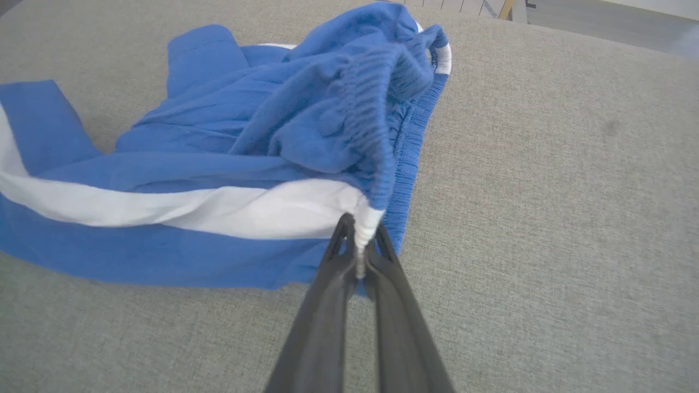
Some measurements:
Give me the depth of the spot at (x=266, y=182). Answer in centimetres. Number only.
13.0

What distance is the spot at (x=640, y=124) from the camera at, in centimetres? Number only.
19.2

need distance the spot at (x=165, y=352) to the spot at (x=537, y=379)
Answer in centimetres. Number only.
19.8

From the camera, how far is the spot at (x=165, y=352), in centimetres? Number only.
14.7

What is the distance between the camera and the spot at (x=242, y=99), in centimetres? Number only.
16.4

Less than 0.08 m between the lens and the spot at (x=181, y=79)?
Nope.

